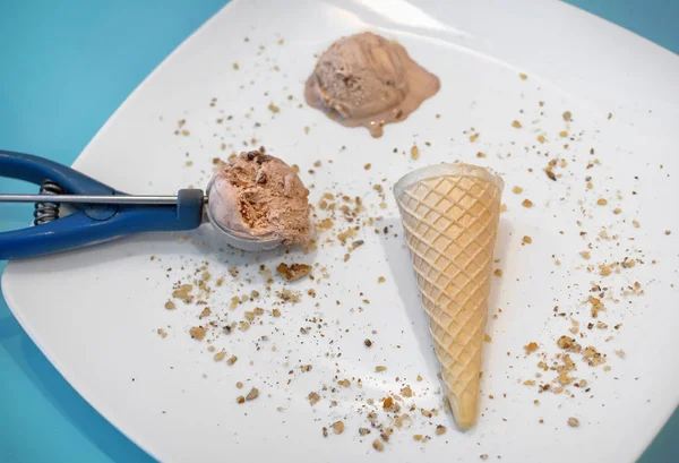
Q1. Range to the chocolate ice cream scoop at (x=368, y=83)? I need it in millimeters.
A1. 464

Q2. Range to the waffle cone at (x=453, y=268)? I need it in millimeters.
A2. 402

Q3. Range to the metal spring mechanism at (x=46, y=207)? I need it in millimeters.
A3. 430

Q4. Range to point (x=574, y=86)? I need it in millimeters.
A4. 468

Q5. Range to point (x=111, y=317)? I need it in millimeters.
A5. 425

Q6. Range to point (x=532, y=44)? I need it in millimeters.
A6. 480

